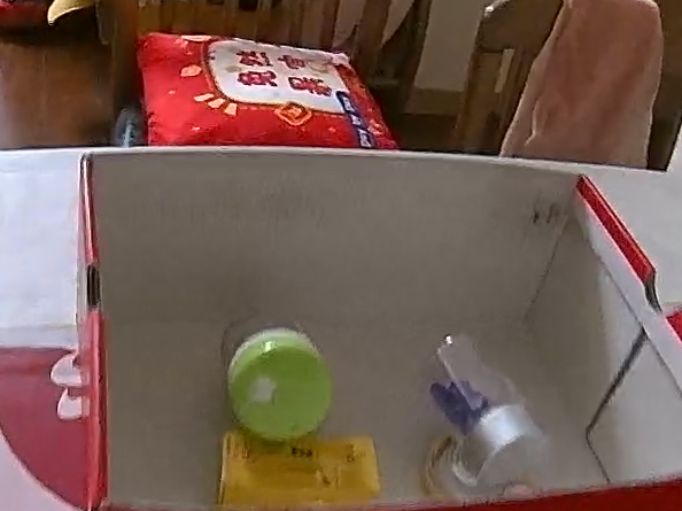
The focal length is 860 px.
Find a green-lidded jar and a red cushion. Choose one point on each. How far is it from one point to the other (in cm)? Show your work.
Green-lidded jar: pixel (276, 382), depth ~ 37.4 cm
Red cushion: pixel (263, 90), depth ~ 113.8 cm
Difference in the image plane ~ 36.6 cm
Depth difference = 113.8 - 37.4 = 76.4 cm
Total distance = sqrt(difference in the image plane**2 + depth difference**2) = sqrt(36.6**2 + 76.4**2) = 84.7 cm
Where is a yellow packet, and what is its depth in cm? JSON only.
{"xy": [296, 472], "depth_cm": 38.1}
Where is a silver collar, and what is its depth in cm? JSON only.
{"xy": [487, 423], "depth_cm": 39.2}
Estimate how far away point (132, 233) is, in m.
0.45
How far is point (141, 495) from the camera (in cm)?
39.7
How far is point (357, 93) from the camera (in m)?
1.21
